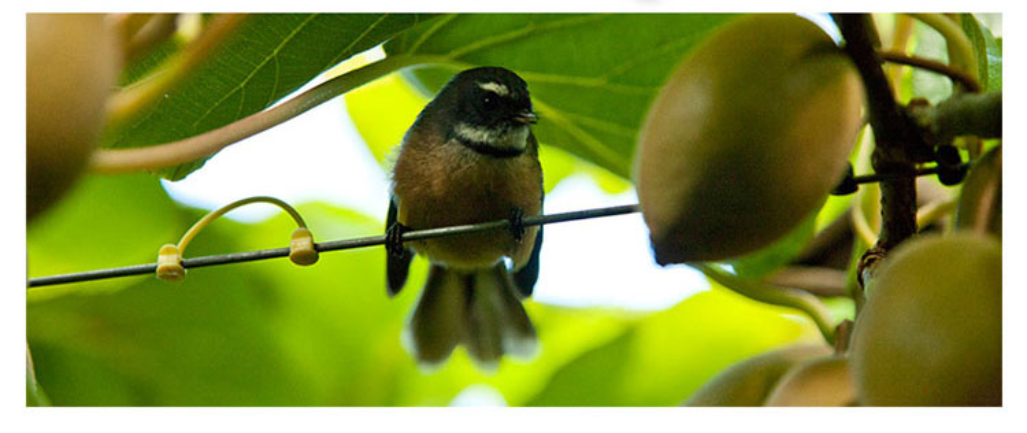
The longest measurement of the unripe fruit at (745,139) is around 6.5 cm.
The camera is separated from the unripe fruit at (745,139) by 38.4 cm.
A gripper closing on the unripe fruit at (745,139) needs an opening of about 4.5 cm.
